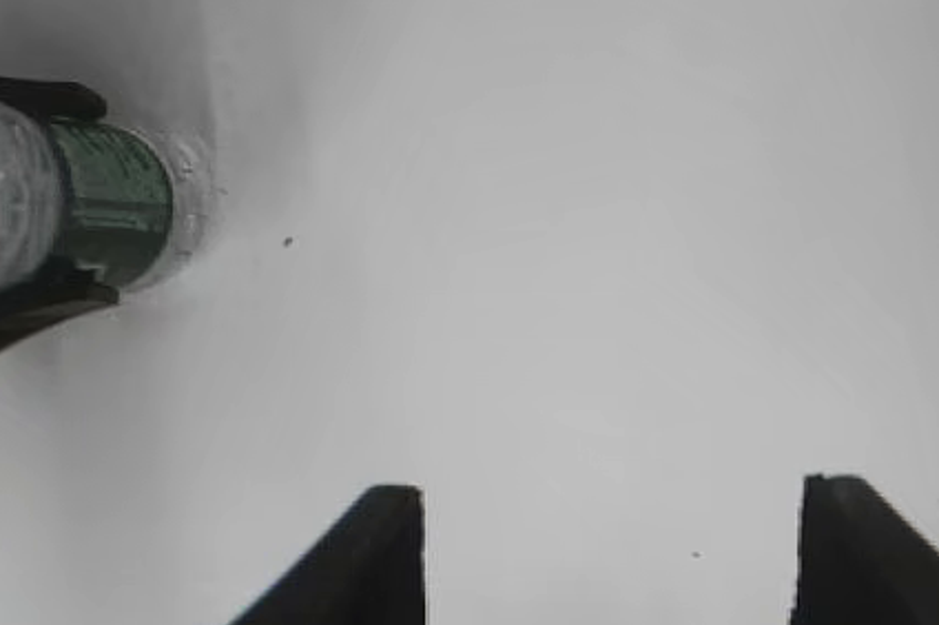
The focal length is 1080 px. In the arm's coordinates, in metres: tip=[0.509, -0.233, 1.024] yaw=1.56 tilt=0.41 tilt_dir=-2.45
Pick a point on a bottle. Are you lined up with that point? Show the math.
Bottle: pixel (14, 191)
Where the gripper would land: (798, 326)
Gap right in the image ≈ -0.204 m
Gap up in the image ≈ 0.043 m
Image right, in the arm's axes = (cos(yaw), sin(yaw)) = (cos(1.56), sin(1.56)) = (0.011, 1.000)
Image up, in the arm's axes = (-sin(yaw), cos(yaw)) = (-1.000, 0.011)
Move = gap right × image right + gap up × image up = -0.204 × (0.011, 1.000) + 0.043 × (-1.000, 0.011) = (-0.045, -0.204) m
Target = tip + move = (0.509, -0.233) + (-0.045, -0.204) = (0.464, -0.437) m
Length of the move = √((-0.045)² + (-0.204)²) = 0.209 m
Lined up (within 0.02 m)? 0.209 ≥ 0.02, so no
